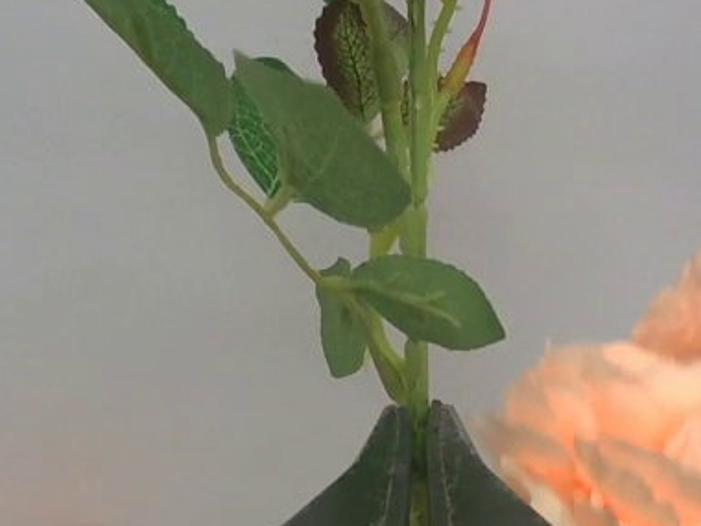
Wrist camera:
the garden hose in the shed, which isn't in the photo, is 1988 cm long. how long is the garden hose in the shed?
1988 cm

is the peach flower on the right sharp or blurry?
blurry, out of focus

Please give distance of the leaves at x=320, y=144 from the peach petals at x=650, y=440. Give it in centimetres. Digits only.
8.9

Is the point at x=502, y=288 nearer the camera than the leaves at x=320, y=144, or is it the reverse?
leaves at x=320, y=144

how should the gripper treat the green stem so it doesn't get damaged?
squeeze it gently and move it slowly so it doesn't bend or lose any leaves.

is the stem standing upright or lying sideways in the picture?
it looks upright, running up and down the picture.

